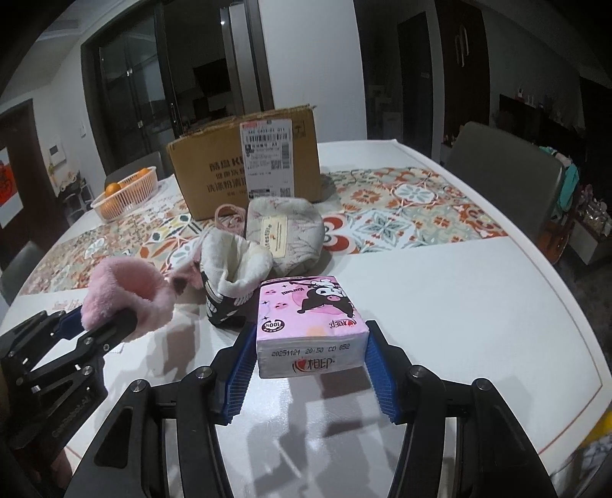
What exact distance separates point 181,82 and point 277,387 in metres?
4.244

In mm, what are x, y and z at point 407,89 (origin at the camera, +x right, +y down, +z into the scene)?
(1406, -2492, 2483)

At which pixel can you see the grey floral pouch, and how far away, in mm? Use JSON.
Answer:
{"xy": [283, 234], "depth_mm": 242}

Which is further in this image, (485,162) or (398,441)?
(485,162)

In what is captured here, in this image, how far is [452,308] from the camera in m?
0.193

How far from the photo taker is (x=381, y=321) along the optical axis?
0.196 meters

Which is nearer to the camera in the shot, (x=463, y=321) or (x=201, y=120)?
(x=463, y=321)

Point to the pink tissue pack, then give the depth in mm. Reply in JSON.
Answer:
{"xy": [308, 326], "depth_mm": 103}

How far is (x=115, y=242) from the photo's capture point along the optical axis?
1.307 feet

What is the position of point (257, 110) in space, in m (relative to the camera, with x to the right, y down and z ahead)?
(-0.358, -1.062, 1.359)

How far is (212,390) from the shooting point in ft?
0.218

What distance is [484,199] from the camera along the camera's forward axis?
32.9 cm

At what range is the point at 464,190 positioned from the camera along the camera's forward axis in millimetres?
370

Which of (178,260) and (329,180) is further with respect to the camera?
(329,180)

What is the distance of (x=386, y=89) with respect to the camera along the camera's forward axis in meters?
2.713

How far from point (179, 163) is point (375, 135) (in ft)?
11.459

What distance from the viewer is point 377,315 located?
0.202 meters

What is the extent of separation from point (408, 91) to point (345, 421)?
3.756 metres

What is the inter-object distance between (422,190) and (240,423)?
0.433 m
